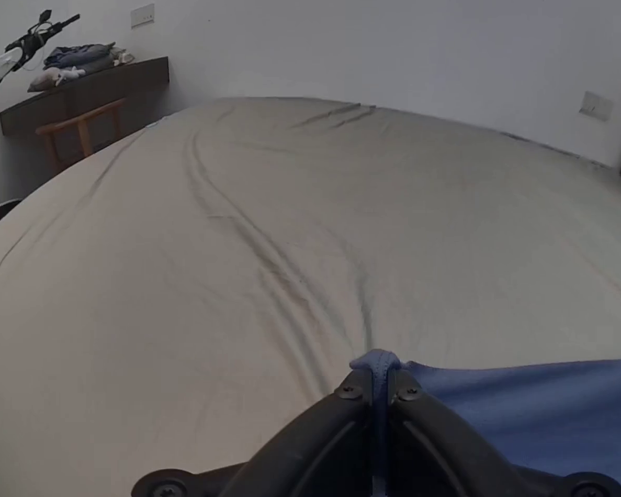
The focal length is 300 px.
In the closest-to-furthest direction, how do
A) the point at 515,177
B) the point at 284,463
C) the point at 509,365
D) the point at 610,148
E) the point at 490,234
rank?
the point at 284,463 → the point at 509,365 → the point at 490,234 → the point at 515,177 → the point at 610,148

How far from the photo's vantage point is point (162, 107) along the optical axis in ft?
4.438

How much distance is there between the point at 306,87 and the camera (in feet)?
3.692

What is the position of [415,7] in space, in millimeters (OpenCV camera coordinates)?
(330, -895, 814)

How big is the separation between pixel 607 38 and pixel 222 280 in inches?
60.80

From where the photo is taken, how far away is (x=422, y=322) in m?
0.289

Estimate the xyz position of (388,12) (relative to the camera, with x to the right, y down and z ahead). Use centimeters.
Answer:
(23.8, -88.4, 85.6)

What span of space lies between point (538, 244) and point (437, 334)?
286 mm

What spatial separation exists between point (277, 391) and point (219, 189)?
388mm

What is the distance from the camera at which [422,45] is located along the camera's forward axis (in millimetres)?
895

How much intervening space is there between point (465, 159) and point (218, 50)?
44.96 inches

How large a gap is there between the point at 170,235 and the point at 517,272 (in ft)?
1.633

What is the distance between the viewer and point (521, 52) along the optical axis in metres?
0.767

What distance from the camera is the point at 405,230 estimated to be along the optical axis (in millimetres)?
421

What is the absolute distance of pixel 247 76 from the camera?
116.1 centimetres

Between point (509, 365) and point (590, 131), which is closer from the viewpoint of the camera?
point (509, 365)

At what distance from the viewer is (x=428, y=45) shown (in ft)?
2.915

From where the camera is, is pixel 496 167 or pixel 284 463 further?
pixel 496 167

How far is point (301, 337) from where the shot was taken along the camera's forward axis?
0.928 ft

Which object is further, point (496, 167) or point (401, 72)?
point (401, 72)

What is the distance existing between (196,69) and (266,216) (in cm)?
117.7

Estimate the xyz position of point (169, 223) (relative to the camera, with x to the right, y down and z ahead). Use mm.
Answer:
(-222, -37, 440)

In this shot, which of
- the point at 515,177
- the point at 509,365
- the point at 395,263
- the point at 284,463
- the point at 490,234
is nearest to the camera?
the point at 284,463
